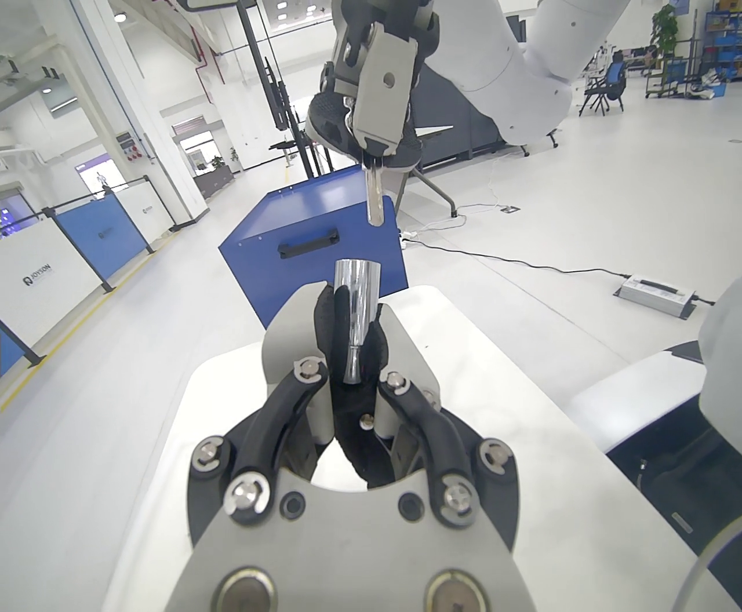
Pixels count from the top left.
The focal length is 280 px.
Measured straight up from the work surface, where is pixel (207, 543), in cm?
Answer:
29.5 cm
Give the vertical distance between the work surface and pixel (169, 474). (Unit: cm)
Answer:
2.7 cm
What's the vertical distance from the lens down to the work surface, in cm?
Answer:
35.4 cm
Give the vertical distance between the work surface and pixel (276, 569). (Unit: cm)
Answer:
29.1 cm
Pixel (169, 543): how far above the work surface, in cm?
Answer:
2.5 cm
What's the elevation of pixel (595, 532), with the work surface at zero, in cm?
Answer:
0.0 cm
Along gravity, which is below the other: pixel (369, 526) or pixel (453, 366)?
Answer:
pixel (453, 366)
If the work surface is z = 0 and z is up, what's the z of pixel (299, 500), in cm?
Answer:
29.0 cm
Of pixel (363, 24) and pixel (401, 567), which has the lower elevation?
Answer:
pixel (401, 567)
